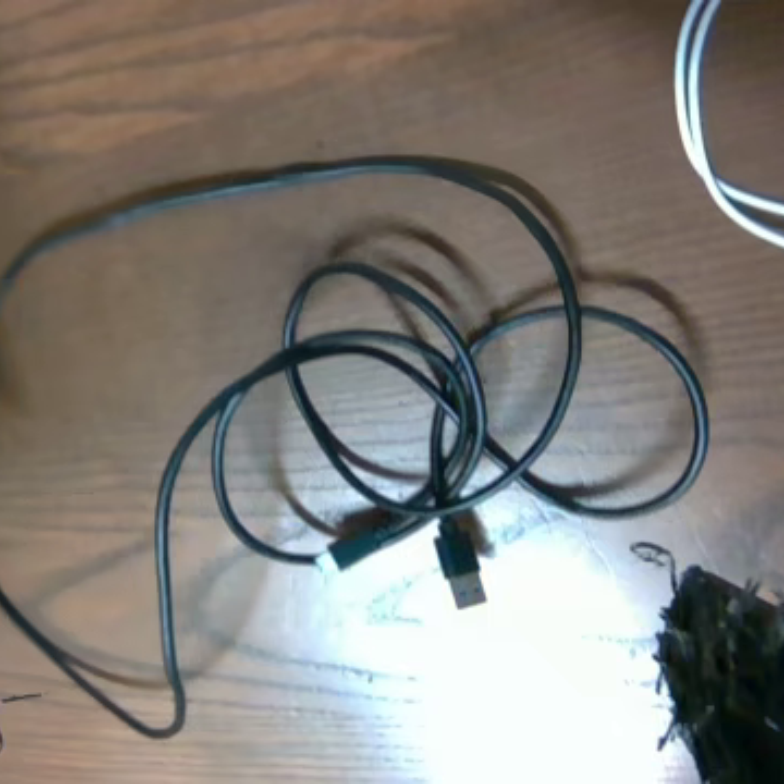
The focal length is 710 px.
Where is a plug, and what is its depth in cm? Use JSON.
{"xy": [456, 545], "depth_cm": 28.9}
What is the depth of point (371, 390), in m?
0.30
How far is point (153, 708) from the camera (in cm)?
36.2
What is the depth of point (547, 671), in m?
0.29
